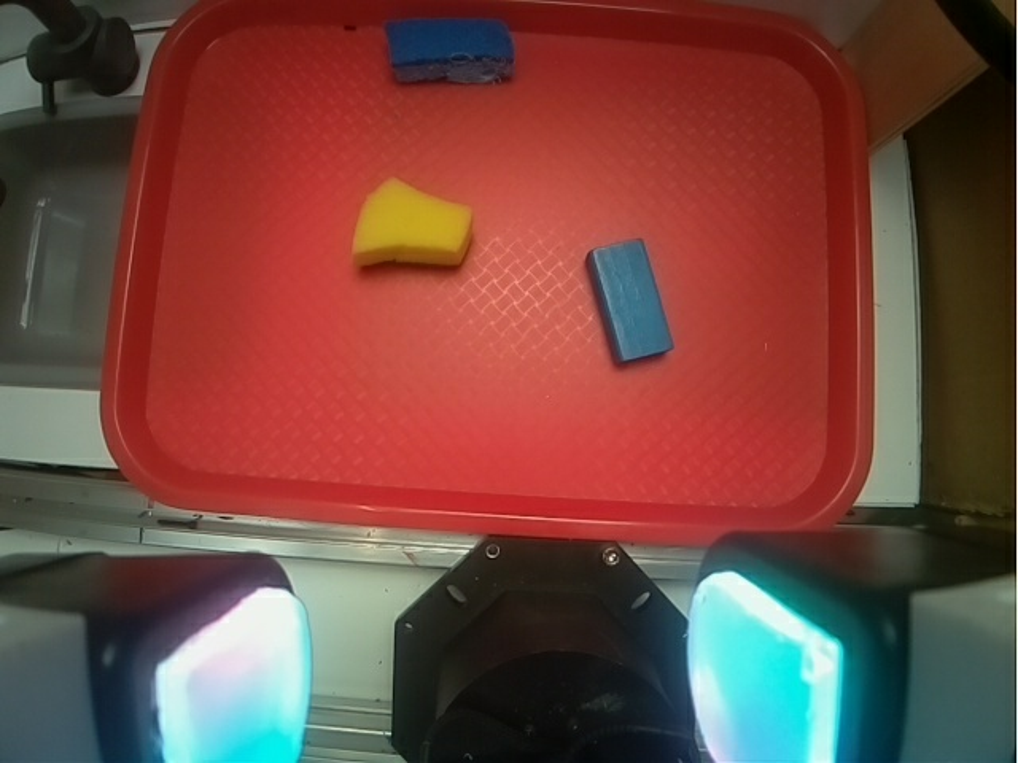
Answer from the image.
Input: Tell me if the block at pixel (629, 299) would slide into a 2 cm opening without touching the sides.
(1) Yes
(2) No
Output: 2
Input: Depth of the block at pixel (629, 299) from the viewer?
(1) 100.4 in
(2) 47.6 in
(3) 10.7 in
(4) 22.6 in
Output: 3
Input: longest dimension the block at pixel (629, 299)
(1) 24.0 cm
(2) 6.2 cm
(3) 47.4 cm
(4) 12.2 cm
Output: 2
